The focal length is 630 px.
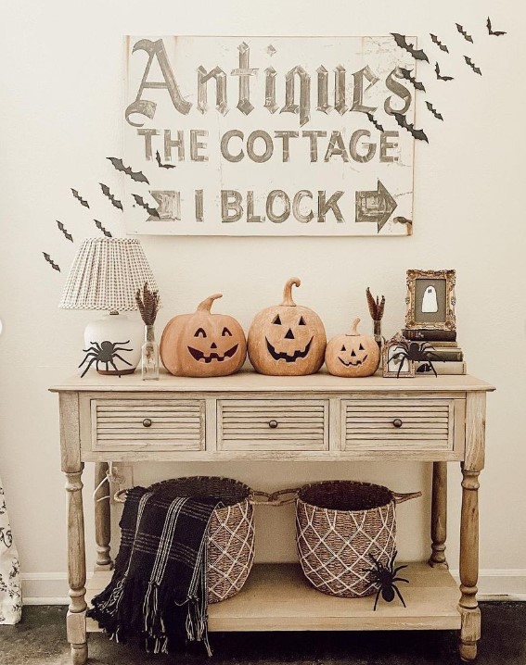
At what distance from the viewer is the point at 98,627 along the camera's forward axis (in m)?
2.03

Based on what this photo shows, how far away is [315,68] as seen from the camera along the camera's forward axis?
91.6 inches

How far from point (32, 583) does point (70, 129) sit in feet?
5.80

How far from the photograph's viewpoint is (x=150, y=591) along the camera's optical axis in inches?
78.5

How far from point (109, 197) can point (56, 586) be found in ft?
5.04

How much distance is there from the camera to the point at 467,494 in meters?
2.01

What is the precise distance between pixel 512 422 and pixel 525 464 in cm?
18

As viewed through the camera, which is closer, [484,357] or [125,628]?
[125,628]

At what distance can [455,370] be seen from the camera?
2.16 meters

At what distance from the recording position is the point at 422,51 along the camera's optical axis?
7.66 feet

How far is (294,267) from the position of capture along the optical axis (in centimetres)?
241

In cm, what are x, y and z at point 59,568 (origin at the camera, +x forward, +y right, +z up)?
(249, -81, -94)

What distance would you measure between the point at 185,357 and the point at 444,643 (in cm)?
133

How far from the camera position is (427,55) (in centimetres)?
234

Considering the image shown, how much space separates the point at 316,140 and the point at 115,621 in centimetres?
180

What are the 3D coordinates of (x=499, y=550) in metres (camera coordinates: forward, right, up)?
(2.51, 0.94, -0.87)

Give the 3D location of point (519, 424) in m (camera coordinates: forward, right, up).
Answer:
(2.46, 1.01, -0.36)

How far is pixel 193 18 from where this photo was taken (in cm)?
232

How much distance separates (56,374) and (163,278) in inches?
22.1

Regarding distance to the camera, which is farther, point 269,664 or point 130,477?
point 130,477
